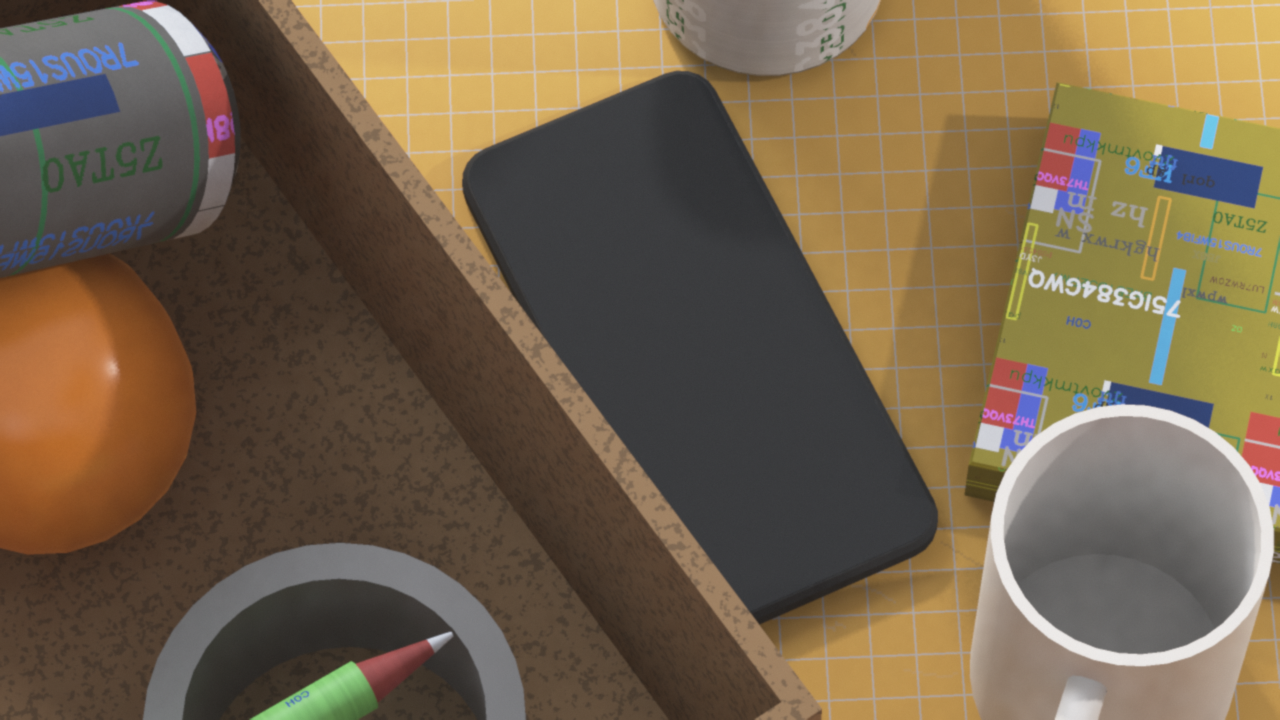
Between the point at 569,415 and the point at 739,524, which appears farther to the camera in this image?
the point at 739,524

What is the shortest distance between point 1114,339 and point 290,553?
227 millimetres

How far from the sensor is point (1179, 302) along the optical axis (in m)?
1.279

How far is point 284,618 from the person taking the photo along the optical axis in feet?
4.046

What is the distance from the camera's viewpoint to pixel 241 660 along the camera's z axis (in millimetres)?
1239

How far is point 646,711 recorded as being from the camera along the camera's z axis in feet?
4.109

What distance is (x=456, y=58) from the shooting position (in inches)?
52.59

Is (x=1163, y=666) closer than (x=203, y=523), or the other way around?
(x=1163, y=666)

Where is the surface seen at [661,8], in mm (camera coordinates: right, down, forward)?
(6, -97, 1330)

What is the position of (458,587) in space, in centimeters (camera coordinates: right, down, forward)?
(-4.6, 5.7, 121.6)

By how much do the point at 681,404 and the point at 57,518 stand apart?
0.568ft

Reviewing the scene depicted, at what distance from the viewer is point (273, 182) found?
4.321ft

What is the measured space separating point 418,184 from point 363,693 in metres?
0.127

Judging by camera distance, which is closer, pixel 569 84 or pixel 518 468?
pixel 518 468

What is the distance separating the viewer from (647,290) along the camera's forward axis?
1297 mm

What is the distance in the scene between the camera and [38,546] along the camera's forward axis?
1231 millimetres

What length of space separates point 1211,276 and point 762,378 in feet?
0.402
